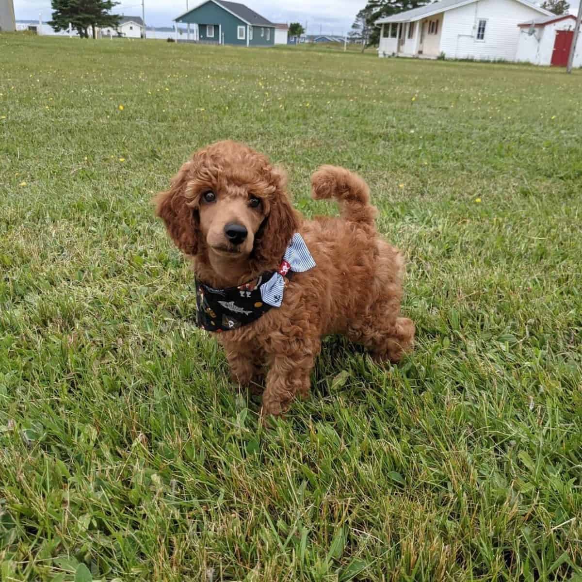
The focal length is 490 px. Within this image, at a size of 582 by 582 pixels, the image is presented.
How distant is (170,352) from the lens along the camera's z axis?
9.11ft

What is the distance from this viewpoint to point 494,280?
11.5 feet

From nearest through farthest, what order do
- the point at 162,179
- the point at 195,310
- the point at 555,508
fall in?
the point at 555,508 → the point at 195,310 → the point at 162,179

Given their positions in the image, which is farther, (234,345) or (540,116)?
(540,116)

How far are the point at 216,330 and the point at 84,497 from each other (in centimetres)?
87

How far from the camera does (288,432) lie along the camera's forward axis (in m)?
2.22

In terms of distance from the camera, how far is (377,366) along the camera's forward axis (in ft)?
9.07

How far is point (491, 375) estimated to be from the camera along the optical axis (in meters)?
2.59

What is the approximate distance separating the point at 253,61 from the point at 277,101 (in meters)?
14.7

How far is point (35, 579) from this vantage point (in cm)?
163

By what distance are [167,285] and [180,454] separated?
1.64m

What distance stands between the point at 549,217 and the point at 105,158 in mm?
5202

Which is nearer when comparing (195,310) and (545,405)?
(545,405)

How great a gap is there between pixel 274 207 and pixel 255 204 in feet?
0.30

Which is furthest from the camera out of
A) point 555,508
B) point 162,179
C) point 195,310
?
point 162,179

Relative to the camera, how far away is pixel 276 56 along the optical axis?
29656 millimetres

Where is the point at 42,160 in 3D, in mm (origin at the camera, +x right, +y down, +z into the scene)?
(-3019, -1585, 5965)

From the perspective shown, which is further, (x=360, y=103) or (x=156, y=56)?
(x=156, y=56)

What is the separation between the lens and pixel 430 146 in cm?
780

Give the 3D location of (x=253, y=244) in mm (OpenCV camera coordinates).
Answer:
(-162, -200, 2113)

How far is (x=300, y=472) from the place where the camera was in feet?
6.70

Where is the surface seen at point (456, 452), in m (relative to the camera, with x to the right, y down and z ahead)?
(0.69, 0.68, 2.05)

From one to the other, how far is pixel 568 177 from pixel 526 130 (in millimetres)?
3396
